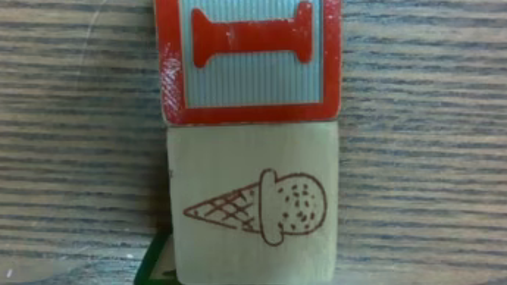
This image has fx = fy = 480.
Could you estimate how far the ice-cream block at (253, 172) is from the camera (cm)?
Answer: Somewhere near 8.2cm.
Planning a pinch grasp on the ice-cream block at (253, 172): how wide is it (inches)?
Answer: Something like 1.1in.
